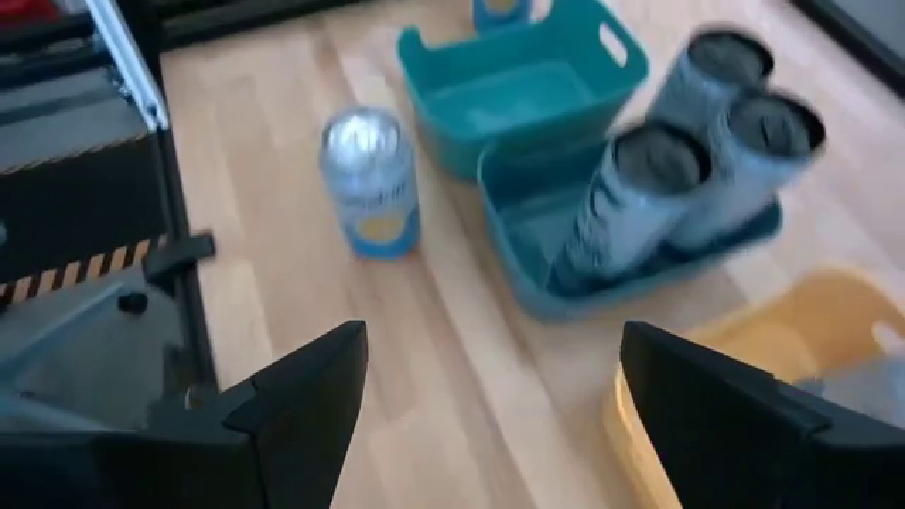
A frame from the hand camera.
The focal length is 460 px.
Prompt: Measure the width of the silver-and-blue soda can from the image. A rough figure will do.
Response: 61 mm.

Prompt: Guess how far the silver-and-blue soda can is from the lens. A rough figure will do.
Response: 307 mm.

